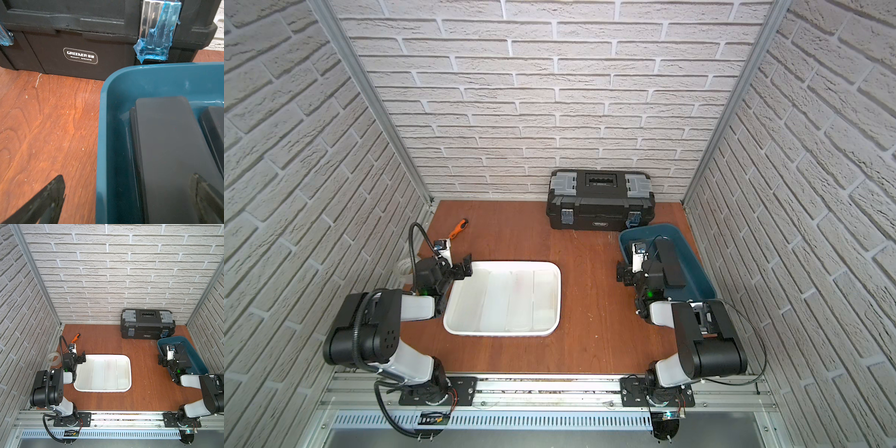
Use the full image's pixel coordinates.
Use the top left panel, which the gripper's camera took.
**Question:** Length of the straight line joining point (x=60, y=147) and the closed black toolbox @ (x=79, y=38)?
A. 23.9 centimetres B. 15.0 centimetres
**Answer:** B. 15.0 centimetres

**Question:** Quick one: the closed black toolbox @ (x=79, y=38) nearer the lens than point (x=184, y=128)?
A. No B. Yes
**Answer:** A. No

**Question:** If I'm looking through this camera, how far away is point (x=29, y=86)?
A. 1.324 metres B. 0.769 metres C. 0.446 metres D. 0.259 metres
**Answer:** D. 0.259 metres

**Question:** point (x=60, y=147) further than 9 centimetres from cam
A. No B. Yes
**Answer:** B. Yes

